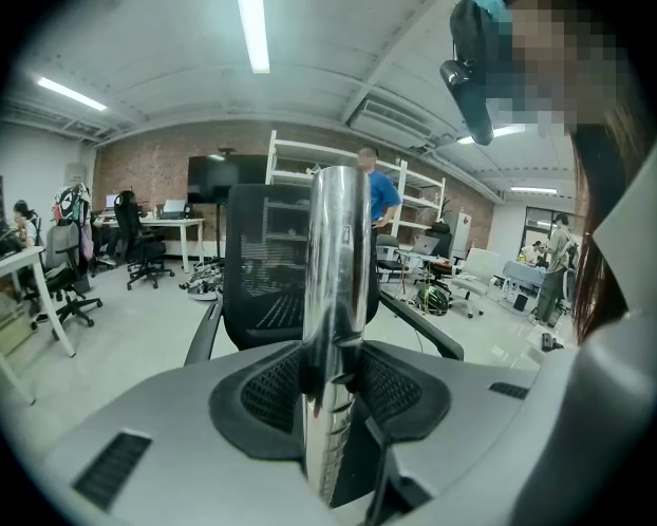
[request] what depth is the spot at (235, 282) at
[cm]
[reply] Roughly 38.3 cm from the viewpoint.
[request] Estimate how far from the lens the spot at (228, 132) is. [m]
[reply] Close to 2.098 m.
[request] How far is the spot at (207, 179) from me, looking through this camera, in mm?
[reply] Roughly 1895 mm from the viewpoint.
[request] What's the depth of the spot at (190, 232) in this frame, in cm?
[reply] Maybe 234.2 cm.
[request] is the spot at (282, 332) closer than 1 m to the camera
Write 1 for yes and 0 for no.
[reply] 1
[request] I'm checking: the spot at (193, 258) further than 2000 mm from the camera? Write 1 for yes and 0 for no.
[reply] 1
